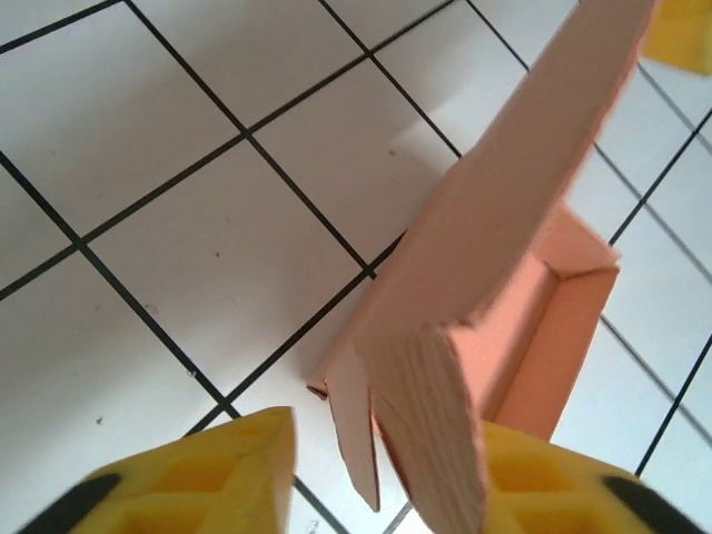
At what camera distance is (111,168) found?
214mm

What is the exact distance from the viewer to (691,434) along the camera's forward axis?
28.1 centimetres

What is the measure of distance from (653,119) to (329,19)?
0.868ft

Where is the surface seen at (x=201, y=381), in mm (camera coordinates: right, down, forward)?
(-71, 52, 204)

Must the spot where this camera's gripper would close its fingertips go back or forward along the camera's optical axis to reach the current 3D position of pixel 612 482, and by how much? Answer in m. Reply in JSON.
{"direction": "back", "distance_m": 0.031}

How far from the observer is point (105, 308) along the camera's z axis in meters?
0.199

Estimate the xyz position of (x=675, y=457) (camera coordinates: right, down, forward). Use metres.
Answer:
(0.201, 0.118, 0.273)

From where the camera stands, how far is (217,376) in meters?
0.207

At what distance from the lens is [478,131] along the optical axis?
28.9 cm

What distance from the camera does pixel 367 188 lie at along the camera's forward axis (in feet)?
0.833

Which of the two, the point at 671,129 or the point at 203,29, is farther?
the point at 671,129

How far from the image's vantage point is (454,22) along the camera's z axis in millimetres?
306

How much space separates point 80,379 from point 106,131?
120 millimetres

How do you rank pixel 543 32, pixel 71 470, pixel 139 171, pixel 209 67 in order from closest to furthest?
pixel 71 470 < pixel 139 171 < pixel 209 67 < pixel 543 32

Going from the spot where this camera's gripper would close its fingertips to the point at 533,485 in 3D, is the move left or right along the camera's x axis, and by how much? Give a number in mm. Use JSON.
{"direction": "right", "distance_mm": 28}

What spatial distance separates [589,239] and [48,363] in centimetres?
27.5

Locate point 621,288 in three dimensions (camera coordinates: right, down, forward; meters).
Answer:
(0.179, 0.013, 0.293)

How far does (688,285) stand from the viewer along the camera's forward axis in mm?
312

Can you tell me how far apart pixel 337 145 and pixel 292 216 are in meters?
0.053

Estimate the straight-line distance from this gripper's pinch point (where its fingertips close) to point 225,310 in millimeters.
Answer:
138

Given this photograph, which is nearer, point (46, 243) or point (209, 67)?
point (46, 243)

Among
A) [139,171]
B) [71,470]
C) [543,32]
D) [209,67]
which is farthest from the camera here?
[543,32]

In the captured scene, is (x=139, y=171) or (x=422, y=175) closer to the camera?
(x=139, y=171)

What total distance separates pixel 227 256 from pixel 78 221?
69mm

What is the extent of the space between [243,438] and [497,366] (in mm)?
201

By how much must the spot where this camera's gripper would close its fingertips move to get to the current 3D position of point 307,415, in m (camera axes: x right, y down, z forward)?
(-0.024, 0.037, 0.121)

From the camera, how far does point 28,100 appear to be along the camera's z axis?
21.1 centimetres
